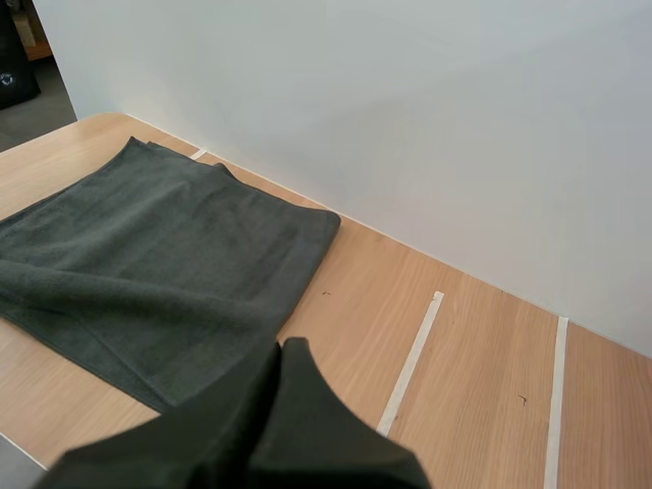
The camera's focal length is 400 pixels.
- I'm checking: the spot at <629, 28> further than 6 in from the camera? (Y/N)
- Y
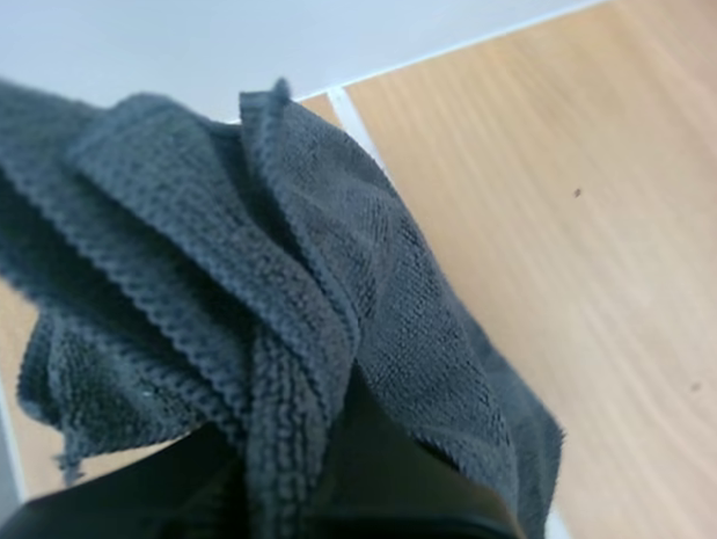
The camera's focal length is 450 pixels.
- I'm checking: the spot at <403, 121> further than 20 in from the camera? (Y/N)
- N
